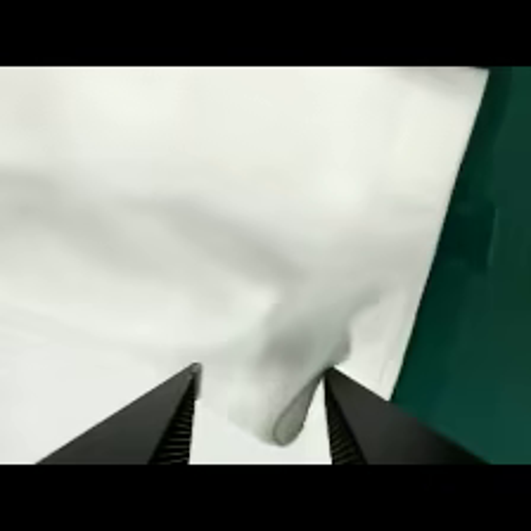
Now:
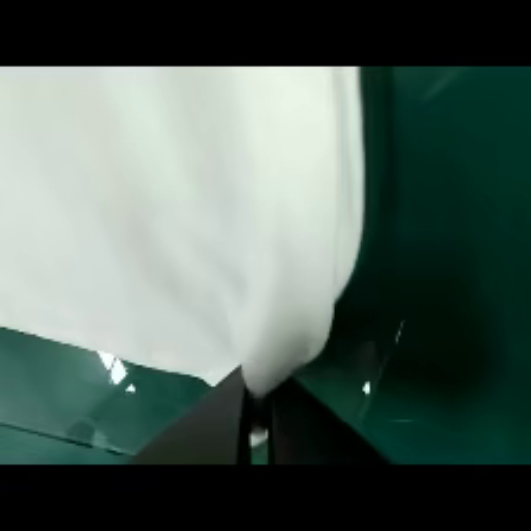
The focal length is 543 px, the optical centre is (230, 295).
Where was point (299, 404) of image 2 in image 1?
on the gripper
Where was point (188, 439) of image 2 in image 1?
on the gripper
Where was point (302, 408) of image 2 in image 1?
on the gripper
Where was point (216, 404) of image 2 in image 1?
on the gripper
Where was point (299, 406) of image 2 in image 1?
on the gripper
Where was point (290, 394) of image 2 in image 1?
on the gripper
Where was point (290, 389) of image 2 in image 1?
on the gripper
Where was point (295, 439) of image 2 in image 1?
on the gripper
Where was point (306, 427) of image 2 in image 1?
on the gripper
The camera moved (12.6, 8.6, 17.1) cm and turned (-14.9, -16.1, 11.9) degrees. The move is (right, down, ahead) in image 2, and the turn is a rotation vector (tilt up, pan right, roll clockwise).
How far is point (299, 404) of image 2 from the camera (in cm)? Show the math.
Same point in image 1: it moves with the camera, so can't triangulate
Depth ≈ 13.6 cm
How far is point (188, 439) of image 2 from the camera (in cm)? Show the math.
Same point in image 1: it moves with the camera, so can't triangulate
Depth ≈ 11.3 cm
